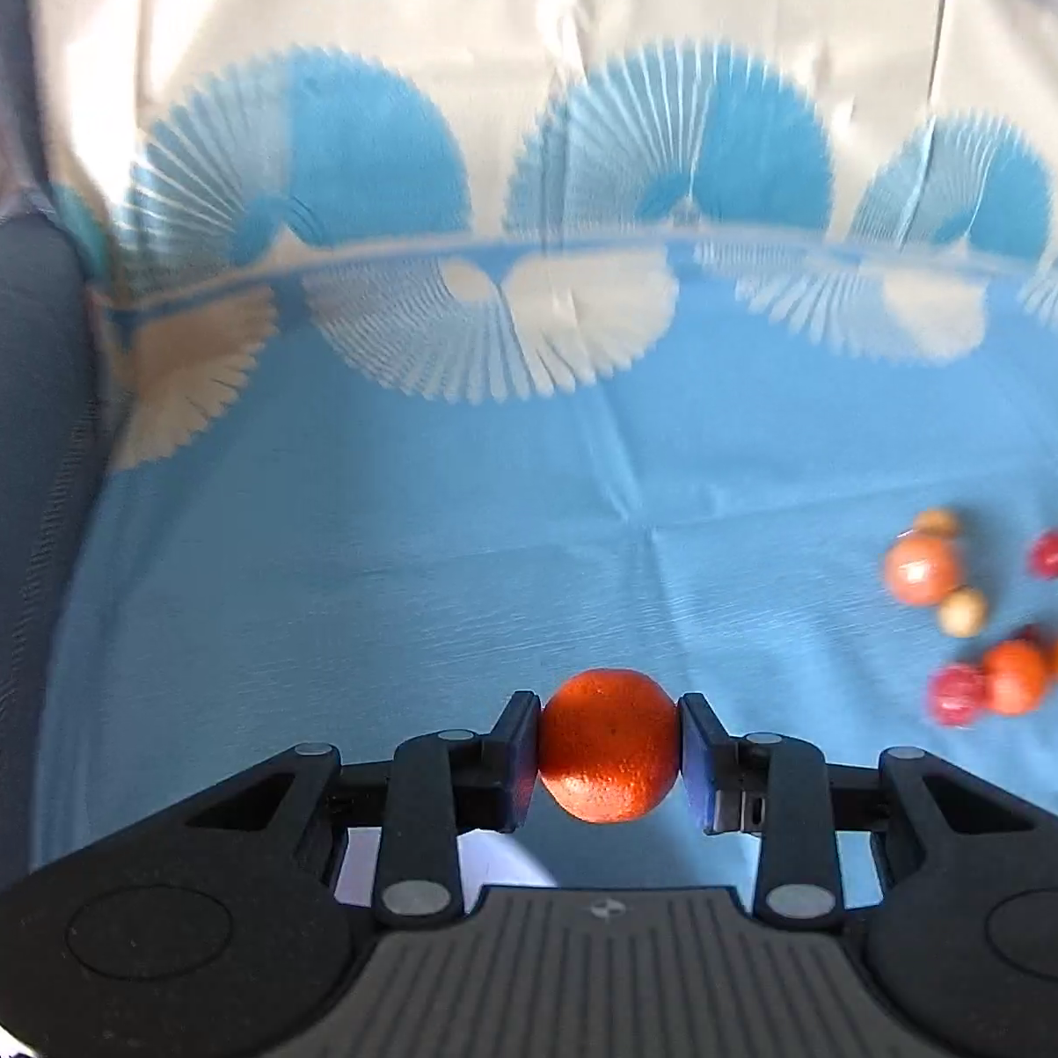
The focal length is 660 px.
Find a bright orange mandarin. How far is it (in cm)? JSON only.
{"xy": [609, 730], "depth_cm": 12.9}
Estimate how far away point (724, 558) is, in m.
0.333
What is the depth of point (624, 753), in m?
0.128
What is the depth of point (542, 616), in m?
0.308
